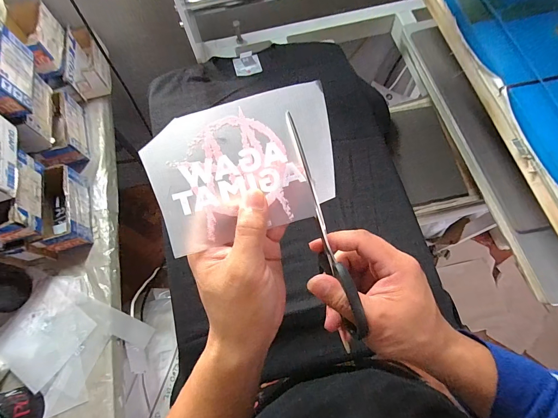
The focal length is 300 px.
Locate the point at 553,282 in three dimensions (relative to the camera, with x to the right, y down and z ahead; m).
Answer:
(0.415, 0.111, 0.457)

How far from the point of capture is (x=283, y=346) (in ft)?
1.41

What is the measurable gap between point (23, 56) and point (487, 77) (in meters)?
0.82

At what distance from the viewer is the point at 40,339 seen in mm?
571

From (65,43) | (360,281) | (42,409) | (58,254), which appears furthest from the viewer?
(65,43)

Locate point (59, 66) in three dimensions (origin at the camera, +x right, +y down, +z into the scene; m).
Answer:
(-0.496, -0.321, 0.682)

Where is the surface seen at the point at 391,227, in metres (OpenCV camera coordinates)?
(0.179, 0.029, 0.481)

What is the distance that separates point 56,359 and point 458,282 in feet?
4.70

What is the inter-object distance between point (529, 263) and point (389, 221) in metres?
0.23

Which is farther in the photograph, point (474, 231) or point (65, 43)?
point (474, 231)

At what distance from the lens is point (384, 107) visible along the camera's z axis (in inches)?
23.58

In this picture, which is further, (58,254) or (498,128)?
(58,254)

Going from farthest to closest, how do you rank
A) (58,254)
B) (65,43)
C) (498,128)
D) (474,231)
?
1. (474,231)
2. (65,43)
3. (58,254)
4. (498,128)

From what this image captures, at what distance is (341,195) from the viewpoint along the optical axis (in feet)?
1.64

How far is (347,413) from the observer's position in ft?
0.94

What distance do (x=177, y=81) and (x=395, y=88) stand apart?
923mm

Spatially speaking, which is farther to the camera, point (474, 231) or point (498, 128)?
point (474, 231)

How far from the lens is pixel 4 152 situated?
1.661ft

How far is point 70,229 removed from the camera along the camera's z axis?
22.80 inches

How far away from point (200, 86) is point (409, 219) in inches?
18.60

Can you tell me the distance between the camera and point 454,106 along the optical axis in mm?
575

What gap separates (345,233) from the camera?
25.4cm

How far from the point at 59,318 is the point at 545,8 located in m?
0.99
